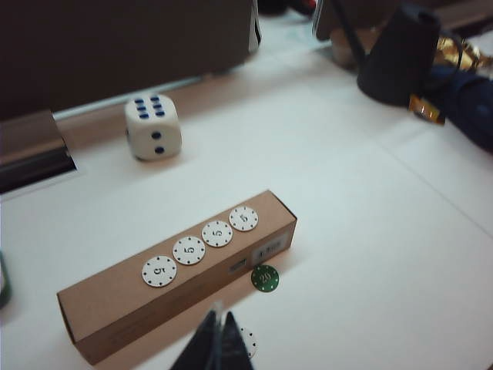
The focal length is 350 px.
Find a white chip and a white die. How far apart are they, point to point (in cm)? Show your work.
White chip: at (159, 269), depth ≈ 40.5 cm
White die: at (152, 127), depth ≈ 56.0 cm
Gap in the image plane ≈ 19.7 cm
Depth gap = 56.0 − 40.5 = 15.5 cm
Total distance = √(gap in the image plane² + depth gap²) = √(19.7² + 15.5²) = 25.1 cm
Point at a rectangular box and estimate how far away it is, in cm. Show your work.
Location: (110, 308)
Edge pixels: (68, 332), (295, 218)
Span in the image = √((295 − 68)² + (332 − 218)²) = 254 px
True span ≈ 28.9 cm
Distance from the camera = focal length × true span / span in the image = 350 × 28.9 / 254 = 39.8 cm
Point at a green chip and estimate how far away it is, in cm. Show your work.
Location: (264, 274)
Edge pixels: (251, 278), (278, 278)
Span in the image = 278 − 251 = 27 px
True span ≈ 3.7 cm
Distance from the camera = focal length × true span / span in the image = 350 × 3.7 / 27 = 48.0 cm
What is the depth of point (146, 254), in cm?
41.8
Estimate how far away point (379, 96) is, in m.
0.780
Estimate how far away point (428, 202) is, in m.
0.599
